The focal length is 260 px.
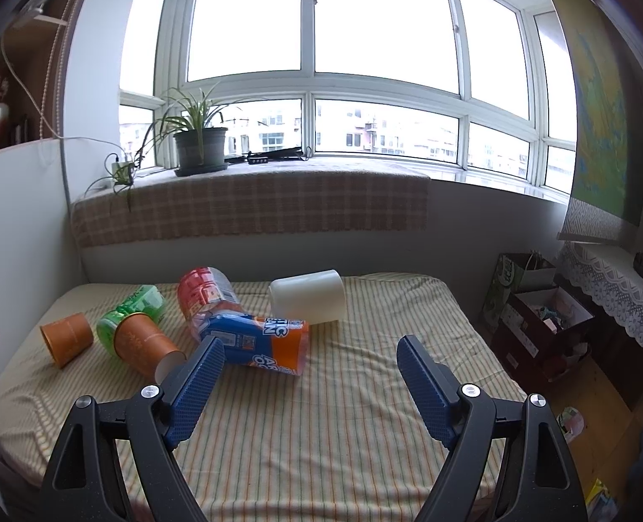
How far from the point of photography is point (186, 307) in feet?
0.965

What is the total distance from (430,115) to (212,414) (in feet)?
5.019

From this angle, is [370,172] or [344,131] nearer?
[370,172]

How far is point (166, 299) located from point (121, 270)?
0.279m

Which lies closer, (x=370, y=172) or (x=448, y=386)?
(x=448, y=386)

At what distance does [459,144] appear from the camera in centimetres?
123.4

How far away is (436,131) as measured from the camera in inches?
47.72

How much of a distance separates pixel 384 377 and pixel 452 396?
0.733 ft

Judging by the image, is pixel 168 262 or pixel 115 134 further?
pixel 115 134

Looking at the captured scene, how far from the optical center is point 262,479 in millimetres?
160

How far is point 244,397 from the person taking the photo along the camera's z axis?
0.801 feet

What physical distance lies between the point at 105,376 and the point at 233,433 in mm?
204

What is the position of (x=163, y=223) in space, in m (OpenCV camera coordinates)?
(-0.354, -0.088, 0.502)

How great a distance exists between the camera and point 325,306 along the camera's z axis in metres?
0.330

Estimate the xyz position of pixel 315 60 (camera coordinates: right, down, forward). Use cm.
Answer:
(-1.9, -98.2, 99.2)

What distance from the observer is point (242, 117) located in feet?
3.599

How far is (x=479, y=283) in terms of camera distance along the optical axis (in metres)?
0.675

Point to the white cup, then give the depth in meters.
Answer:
(309, 296), 0.328 meters
